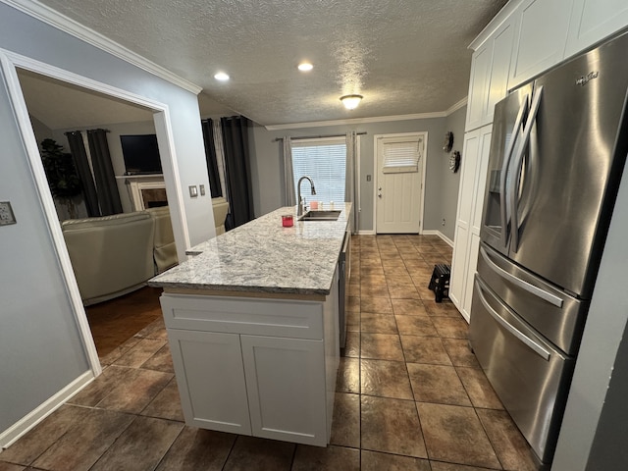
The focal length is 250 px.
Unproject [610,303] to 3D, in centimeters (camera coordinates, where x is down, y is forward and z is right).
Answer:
(22, 83, 98)

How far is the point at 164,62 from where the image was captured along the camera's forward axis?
226 centimetres

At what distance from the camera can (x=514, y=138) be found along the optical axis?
1202 mm

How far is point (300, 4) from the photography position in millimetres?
1569

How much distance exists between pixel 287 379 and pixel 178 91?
116 inches

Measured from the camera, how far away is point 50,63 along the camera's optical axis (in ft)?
5.11

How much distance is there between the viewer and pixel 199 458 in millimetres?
1232

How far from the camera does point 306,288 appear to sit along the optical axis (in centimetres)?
95

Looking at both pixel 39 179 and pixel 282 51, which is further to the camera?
pixel 282 51

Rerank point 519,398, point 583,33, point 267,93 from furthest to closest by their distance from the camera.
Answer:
point 267,93
point 519,398
point 583,33

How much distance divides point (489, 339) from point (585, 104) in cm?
127

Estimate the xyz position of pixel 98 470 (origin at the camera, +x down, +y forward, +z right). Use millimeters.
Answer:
(1112, 1197, -1019)

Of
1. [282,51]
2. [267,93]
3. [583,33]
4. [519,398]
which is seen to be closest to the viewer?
[583,33]

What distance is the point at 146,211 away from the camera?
9.37 feet

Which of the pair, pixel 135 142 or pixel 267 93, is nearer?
pixel 267 93

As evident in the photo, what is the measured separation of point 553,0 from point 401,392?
2.21 metres

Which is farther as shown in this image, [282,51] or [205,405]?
[282,51]

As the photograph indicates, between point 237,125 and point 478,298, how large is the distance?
495cm

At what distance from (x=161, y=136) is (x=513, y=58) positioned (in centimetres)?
288

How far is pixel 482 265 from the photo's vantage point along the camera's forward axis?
1.67 m

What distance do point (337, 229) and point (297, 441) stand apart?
1.29 metres

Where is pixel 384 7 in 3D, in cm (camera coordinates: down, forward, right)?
(-146, 162, 45)

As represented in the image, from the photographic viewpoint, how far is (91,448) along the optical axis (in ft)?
4.27
